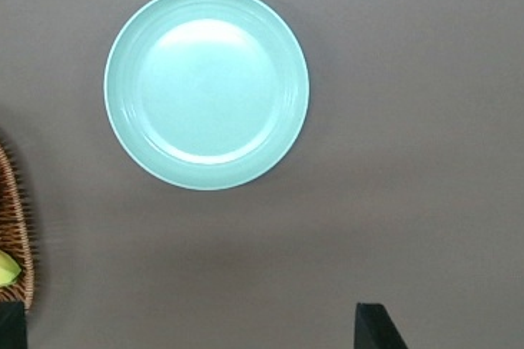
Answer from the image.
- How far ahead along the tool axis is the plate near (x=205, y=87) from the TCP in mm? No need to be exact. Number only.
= 394
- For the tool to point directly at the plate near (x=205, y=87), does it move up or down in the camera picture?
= up
